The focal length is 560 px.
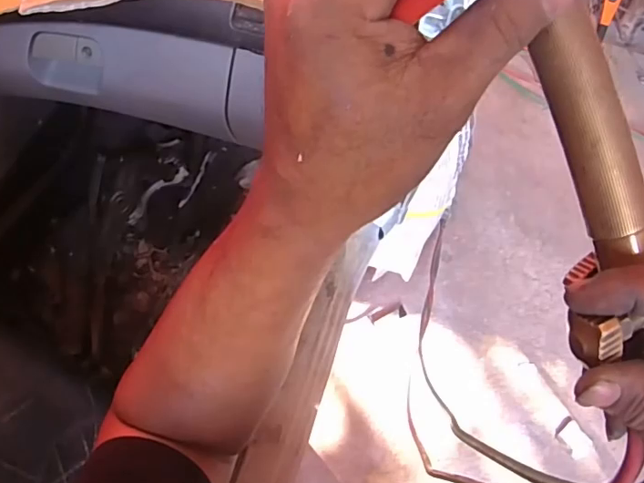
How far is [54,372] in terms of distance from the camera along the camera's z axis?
2.182 ft

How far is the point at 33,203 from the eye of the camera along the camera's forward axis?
34.83 inches

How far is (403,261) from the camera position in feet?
5.075

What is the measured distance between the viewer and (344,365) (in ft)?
5.108

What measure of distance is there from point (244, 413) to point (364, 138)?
0.201 meters

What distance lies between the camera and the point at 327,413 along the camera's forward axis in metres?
1.492

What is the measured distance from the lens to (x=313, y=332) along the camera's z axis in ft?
3.232

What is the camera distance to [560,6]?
0.521 feet

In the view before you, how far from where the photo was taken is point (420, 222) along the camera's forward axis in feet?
4.532

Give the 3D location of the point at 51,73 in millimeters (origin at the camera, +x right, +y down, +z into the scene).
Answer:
(-317, -193, 578)

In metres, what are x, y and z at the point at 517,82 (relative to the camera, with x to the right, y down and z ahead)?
(0.866, -0.688, 2.273)

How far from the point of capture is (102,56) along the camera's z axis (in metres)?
0.554

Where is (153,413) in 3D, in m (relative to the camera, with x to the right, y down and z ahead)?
(-0.098, 0.103, 0.307)
